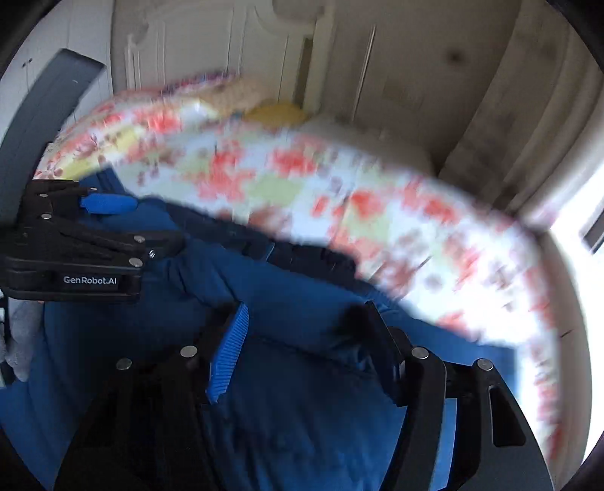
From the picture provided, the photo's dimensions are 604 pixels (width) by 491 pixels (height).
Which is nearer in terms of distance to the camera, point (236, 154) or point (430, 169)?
point (236, 154)

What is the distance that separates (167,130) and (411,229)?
0.450 metres

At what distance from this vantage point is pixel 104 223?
0.449ft

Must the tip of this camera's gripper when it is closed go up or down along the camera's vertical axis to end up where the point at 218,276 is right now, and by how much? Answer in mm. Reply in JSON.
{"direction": "up", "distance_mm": 21}

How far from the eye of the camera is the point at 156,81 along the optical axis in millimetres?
989

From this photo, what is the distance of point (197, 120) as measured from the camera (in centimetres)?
38.7

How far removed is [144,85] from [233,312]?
1.853 meters

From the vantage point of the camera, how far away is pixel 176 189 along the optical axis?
24.9 centimetres

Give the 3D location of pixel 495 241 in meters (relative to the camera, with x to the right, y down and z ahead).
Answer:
(0.310, -0.014, 0.281)

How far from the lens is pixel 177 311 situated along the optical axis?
0.344ft

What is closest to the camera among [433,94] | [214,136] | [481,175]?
[214,136]

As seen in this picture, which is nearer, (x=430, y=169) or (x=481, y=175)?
(x=481, y=175)

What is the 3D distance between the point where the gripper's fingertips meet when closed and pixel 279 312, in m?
0.018

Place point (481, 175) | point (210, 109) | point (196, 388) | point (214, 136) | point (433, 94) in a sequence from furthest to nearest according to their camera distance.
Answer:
point (433, 94) > point (481, 175) > point (210, 109) > point (214, 136) > point (196, 388)

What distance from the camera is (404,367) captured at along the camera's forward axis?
0.224 ft

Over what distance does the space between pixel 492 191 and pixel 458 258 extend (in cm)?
49.8

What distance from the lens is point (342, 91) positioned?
0.832 m

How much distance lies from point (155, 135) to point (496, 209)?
81.1cm

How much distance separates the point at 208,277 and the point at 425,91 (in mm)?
1047

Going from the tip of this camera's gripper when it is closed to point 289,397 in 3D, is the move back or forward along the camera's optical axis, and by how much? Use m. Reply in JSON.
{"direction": "back", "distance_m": 0.033}

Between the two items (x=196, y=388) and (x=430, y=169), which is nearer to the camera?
(x=196, y=388)

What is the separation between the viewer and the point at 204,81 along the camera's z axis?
68.3 cm

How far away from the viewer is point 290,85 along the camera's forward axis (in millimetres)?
862

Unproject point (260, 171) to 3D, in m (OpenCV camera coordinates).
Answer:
(-0.056, -0.103, 0.290)

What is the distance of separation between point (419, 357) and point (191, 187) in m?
0.280

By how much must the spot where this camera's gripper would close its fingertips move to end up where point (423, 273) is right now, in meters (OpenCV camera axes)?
(0.123, -0.012, 0.089)

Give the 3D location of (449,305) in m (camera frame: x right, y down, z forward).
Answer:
(0.146, 0.056, 0.197)
